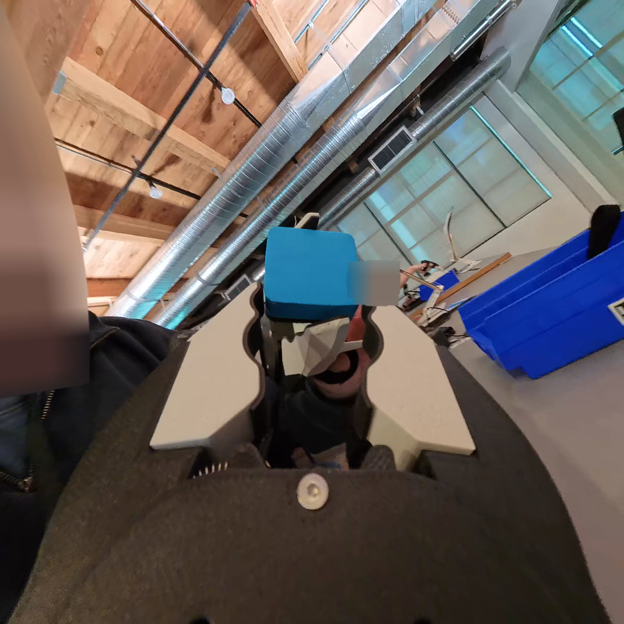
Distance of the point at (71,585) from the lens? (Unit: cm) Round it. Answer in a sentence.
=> Relative to the camera, the point at (71,585) sits at a depth of 4 cm.
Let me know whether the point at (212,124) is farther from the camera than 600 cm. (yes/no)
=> no
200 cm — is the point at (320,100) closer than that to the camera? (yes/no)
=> no
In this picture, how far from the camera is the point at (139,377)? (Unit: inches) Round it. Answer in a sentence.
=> The camera is separated from the point at (139,377) by 14 in.
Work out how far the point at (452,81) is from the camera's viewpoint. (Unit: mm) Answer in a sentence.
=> From the viewpoint of this photo, the point at (452,81) is 4111 mm away.
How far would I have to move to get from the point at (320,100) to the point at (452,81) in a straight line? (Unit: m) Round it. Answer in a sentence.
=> Measured point to point, the point at (320,100) and the point at (452,81) are 3.08 m apart.
